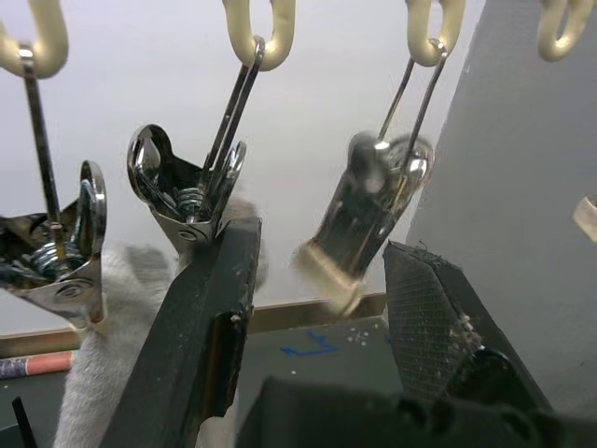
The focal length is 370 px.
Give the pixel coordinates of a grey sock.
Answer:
[112,374]

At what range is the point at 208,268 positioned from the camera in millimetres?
74

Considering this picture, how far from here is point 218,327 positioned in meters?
0.065

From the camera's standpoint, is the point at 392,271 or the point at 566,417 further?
the point at 392,271

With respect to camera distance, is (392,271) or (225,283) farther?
(392,271)

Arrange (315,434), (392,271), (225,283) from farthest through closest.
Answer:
(392,271), (225,283), (315,434)

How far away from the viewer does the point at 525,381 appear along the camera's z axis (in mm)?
63

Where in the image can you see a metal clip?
(358, 218)

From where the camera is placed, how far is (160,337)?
0.063 m

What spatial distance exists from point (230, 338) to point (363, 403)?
2.5 cm

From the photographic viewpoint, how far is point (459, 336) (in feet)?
0.221

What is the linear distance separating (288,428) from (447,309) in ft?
0.132

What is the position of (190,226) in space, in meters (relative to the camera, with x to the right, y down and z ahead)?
(-0.025, 0.000, 0.086)

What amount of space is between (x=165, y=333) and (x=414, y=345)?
2.04 inches

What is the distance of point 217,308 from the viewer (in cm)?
6.5

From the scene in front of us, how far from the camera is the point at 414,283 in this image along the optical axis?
8.6 centimetres

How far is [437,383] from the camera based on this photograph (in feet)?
0.231

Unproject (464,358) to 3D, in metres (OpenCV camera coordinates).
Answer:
(0.030, 0.024, 0.065)
